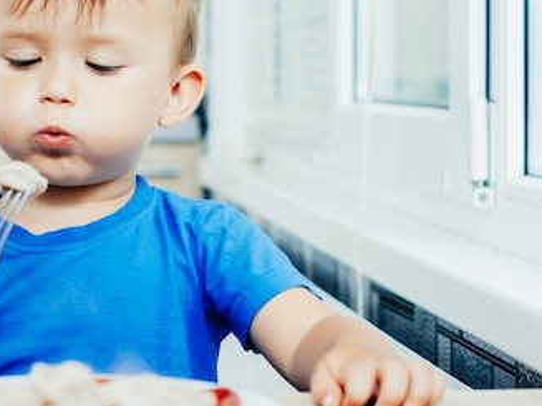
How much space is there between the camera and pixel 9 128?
1.08 metres

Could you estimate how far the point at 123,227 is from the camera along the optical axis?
1172 mm

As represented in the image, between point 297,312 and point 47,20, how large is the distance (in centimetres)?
33

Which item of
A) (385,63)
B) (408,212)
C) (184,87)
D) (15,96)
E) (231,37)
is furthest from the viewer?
(231,37)

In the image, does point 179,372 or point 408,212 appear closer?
point 179,372

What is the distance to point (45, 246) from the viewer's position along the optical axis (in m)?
1.14

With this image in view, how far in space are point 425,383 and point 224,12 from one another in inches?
86.8

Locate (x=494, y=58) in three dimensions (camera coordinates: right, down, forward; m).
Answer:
(0.25, -0.16, 1.43)

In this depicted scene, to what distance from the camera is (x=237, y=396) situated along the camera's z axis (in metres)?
0.77

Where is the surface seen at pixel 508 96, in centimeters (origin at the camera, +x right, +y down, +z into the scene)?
(25, -11, 140)

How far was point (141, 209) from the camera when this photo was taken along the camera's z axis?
1200 millimetres

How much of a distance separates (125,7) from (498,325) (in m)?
0.42

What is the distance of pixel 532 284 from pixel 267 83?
146cm

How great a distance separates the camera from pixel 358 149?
1.91 metres

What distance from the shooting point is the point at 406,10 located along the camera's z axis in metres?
1.97

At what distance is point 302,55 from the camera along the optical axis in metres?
2.27

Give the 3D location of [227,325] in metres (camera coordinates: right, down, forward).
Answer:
(-0.04, 0.11, 1.21)

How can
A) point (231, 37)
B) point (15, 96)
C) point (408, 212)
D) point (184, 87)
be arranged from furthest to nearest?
point (231, 37) → point (408, 212) → point (184, 87) → point (15, 96)

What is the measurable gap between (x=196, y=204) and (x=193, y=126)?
1.71m

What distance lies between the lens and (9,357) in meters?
1.09

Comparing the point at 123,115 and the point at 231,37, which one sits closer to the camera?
the point at 123,115

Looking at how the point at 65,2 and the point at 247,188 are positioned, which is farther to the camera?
the point at 247,188

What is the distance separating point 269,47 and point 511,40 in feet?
3.93
